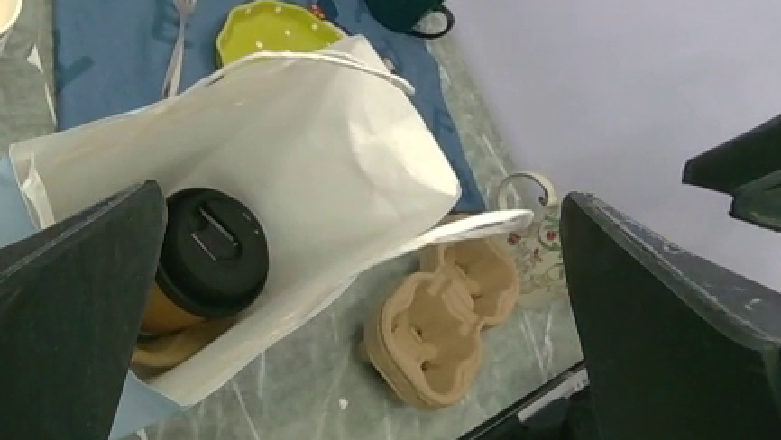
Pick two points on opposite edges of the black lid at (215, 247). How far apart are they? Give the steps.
Physical size ≈ 8.0 cm
Edges: (206, 316), (224, 193)
Size in the image = √((224 - 206)² + (316 - 193)²) = 124 px
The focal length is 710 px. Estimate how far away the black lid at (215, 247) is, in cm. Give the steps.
Distance from the camera = focal length · physical size / size in the image = 710 · 8.0 / 124 = 45.8 cm
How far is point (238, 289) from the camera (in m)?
0.45
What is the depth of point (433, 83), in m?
0.94
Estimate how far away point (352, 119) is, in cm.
42.7
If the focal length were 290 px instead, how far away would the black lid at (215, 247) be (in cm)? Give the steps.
Distance from the camera = focal length · physical size / size in the image = 290 · 8.0 / 124 = 18.7 cm
